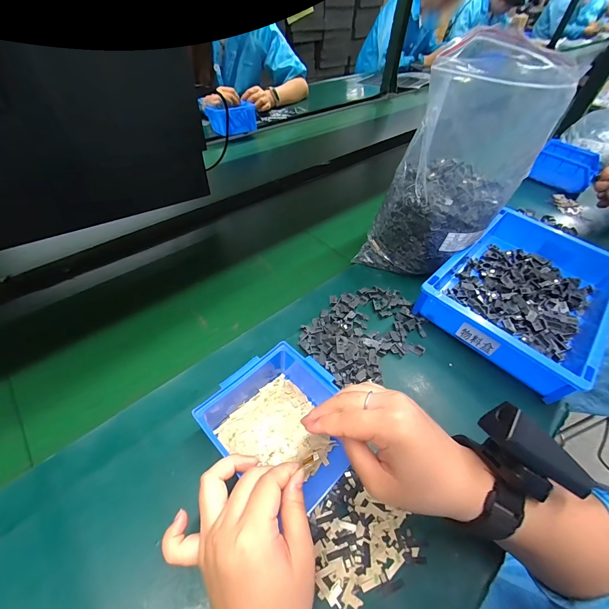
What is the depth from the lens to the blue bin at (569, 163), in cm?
75.8
